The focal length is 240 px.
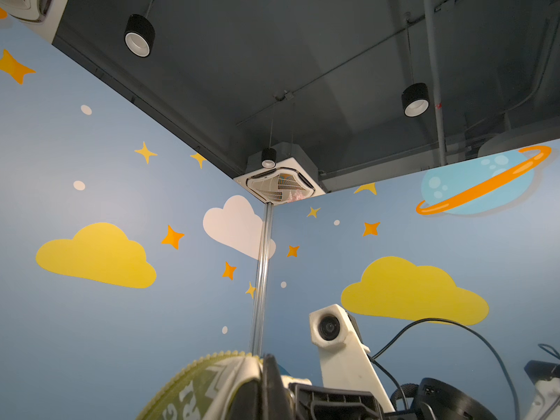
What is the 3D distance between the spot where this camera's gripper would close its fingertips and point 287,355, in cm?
83.4

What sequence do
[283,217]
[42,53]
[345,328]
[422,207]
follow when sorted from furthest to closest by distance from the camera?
[283,217]
[422,207]
[42,53]
[345,328]

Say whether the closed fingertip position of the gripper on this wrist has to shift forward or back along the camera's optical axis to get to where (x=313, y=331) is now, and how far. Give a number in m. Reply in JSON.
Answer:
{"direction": "forward", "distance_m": 0.115}

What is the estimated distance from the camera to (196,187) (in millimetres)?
769

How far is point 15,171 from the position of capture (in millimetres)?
410

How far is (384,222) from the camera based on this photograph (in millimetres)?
834

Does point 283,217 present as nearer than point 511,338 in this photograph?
No

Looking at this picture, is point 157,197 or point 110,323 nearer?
point 110,323

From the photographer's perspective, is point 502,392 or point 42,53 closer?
point 42,53

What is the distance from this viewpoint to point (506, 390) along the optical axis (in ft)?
1.804

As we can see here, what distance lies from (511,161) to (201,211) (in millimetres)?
913

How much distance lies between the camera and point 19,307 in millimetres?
375

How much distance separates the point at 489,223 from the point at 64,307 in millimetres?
1056

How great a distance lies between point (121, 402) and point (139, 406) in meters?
0.052

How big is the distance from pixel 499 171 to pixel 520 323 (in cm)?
38.0

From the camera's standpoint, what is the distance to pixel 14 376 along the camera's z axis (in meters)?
0.351

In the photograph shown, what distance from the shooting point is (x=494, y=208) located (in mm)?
711

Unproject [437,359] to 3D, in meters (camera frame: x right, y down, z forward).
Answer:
(0.407, 0.365, 0.626)

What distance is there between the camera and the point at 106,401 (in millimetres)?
456

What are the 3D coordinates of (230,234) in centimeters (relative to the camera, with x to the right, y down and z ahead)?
(-19.2, 9.2, 86.4)

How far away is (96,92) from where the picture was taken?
1.836 ft

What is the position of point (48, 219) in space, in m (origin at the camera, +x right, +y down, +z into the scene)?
(-0.474, 0.018, 0.434)

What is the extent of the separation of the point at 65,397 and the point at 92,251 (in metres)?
0.278

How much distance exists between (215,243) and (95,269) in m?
0.363

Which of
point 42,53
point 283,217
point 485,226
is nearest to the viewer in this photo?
point 42,53

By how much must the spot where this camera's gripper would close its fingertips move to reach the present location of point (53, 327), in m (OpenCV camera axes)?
(-0.445, 0.158, 0.320)

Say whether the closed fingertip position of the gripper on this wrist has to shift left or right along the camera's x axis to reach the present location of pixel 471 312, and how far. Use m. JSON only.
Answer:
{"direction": "right", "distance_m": 0.499}
